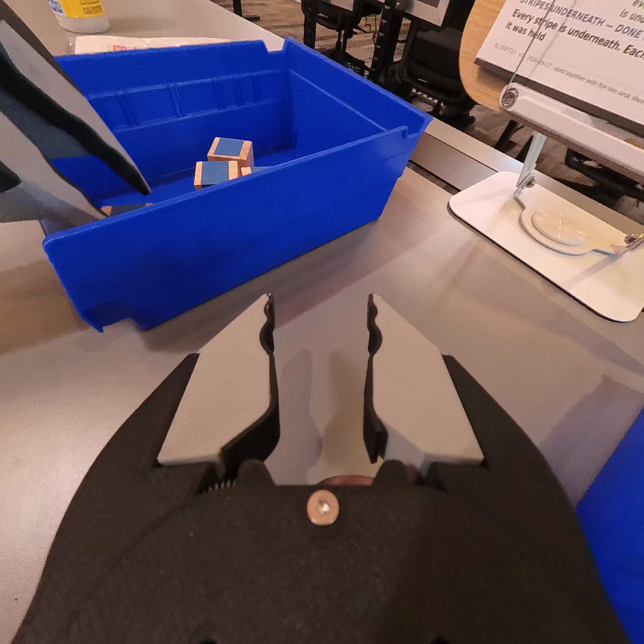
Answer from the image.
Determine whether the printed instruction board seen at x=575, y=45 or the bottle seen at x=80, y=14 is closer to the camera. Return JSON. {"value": "printed instruction board"}
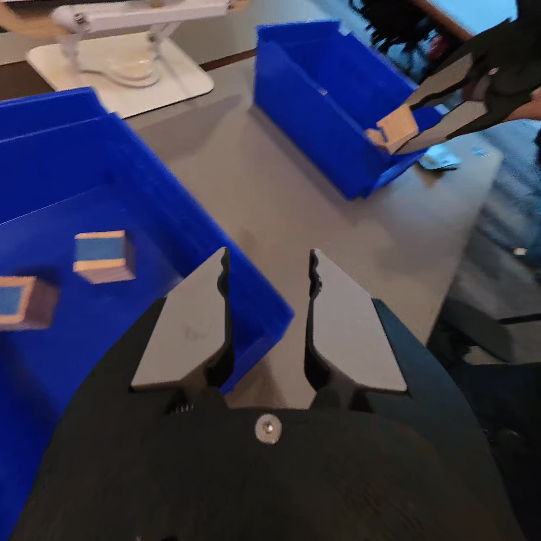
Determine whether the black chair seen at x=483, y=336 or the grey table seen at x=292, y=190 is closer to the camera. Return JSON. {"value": "grey table"}
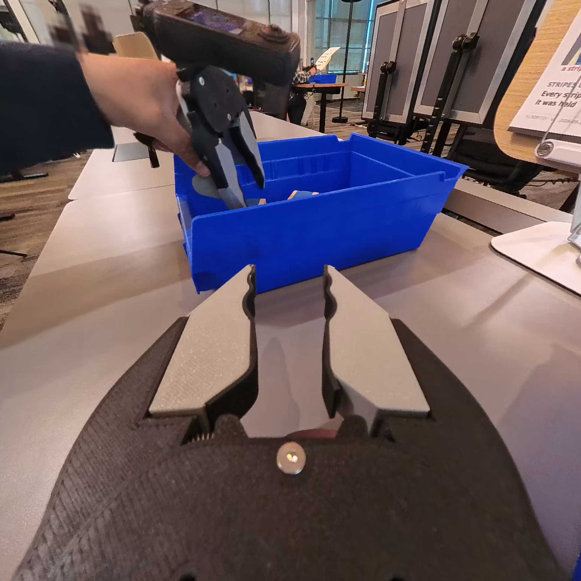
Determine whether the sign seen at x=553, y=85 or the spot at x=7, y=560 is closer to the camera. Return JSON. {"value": "spot at x=7, y=560"}
